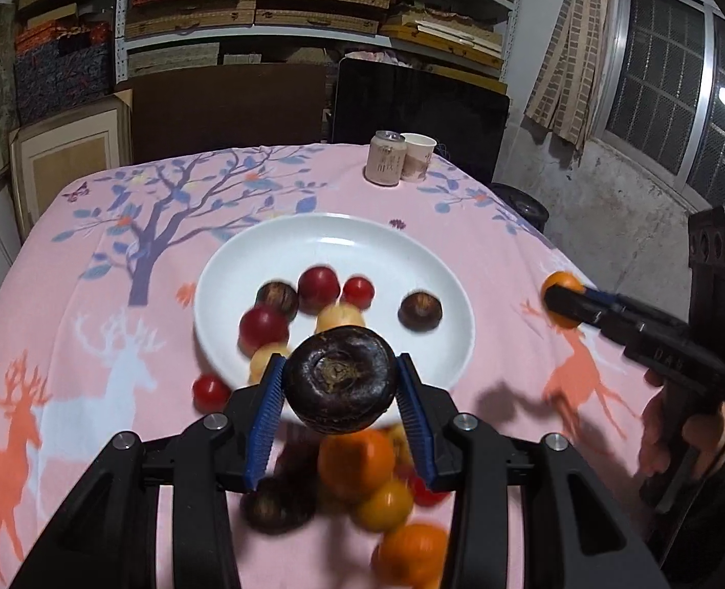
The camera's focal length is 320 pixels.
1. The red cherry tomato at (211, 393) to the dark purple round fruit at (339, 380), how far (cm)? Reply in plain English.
approx 14.4 cm
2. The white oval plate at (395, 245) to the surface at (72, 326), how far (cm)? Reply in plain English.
approx 37.1 cm
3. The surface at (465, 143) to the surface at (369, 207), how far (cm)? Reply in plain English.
approx 130.5 cm
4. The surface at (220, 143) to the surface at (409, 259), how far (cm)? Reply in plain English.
approx 113.2 cm
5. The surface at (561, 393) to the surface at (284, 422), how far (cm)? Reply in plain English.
approx 27.3 cm
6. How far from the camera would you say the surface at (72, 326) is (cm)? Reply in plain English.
Around 21.0 cm.
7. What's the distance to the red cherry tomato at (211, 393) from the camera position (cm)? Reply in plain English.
It's about 19.9 cm away.
